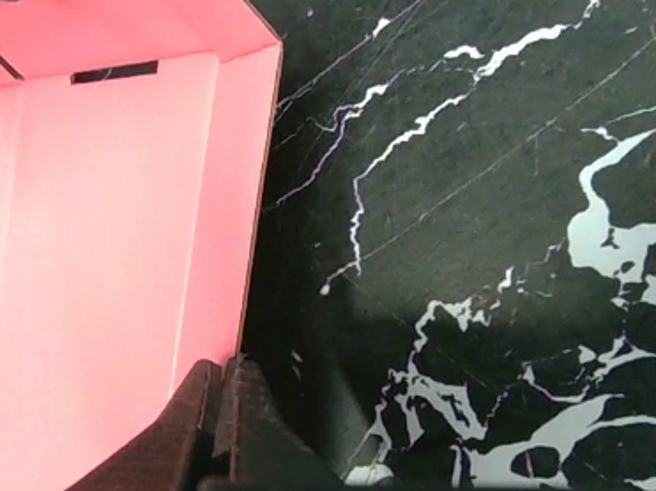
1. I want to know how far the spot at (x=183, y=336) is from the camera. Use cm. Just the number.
17.0
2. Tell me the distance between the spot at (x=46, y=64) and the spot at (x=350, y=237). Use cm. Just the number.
9.2
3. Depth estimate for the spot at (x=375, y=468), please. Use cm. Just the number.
17.1
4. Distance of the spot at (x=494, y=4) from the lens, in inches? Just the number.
6.3
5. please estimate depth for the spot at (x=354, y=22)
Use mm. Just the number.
173
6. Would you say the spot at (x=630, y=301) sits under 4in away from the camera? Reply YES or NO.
NO.
